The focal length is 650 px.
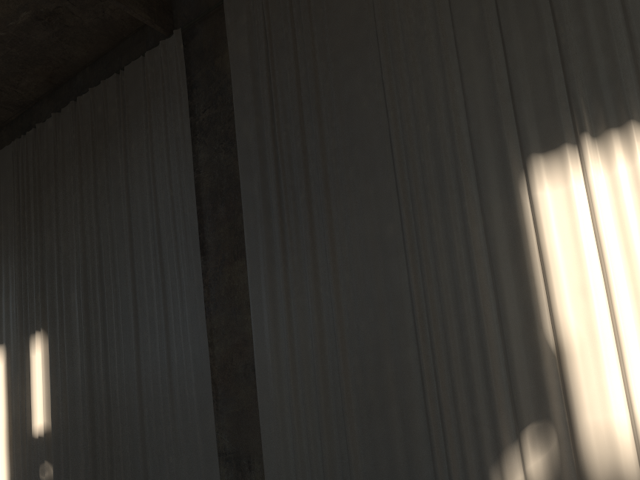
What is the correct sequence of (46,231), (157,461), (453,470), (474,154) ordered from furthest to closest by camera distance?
1. (46,231)
2. (157,461)
3. (474,154)
4. (453,470)

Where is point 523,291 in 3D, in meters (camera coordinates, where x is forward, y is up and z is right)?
(7.08, -0.56, 2.20)

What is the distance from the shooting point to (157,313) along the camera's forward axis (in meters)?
10.5

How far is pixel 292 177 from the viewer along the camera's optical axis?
9.38 meters

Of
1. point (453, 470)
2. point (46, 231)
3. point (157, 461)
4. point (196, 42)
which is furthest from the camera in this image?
point (46, 231)

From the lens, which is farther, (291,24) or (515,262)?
(291,24)

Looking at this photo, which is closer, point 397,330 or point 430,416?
point 430,416

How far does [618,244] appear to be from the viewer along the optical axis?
6.68 m

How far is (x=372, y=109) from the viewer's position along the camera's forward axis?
877 centimetres

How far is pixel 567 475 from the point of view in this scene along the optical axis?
639cm

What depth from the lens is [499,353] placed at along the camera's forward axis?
23.4 ft

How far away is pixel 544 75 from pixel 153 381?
7.04 m

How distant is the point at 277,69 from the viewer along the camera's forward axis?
9.92 m

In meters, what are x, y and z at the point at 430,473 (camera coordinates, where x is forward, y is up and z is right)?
(7.26, -2.70, 1.29)

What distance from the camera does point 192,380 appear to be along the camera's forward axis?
9748 mm

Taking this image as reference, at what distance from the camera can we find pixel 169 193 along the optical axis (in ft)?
35.4

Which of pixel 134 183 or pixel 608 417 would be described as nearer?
pixel 608 417

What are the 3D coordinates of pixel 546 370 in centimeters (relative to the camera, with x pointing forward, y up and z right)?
(673, -136, 237)

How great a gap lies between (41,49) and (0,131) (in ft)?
10.4

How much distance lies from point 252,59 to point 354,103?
7.10ft

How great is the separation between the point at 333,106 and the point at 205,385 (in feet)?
14.5

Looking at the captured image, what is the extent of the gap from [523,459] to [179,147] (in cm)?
725

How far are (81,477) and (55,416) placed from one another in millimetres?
1337
